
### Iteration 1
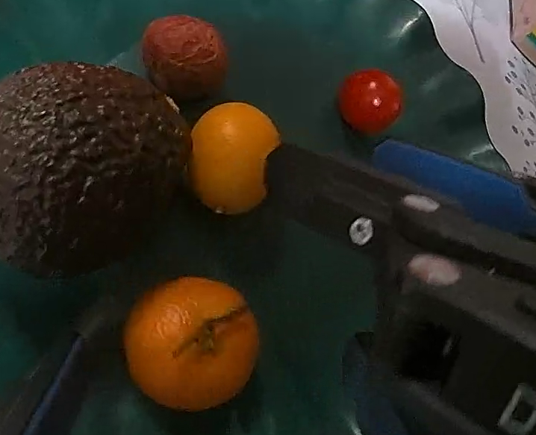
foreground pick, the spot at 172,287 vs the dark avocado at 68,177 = dark avocado at 68,177
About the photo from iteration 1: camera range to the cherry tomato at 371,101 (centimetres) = 17.9

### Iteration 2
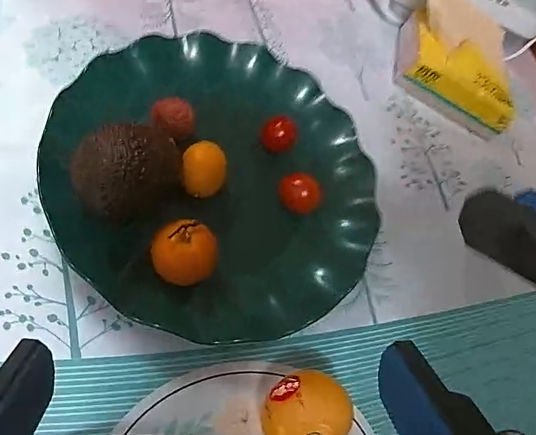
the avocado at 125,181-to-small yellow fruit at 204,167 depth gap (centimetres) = 4.3
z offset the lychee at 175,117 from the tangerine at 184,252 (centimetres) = 4.0
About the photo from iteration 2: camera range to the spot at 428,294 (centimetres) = 35.6
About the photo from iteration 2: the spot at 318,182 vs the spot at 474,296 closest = spot at 318,182
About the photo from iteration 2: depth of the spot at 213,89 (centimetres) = 35.1
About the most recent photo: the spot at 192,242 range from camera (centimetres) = 26.1
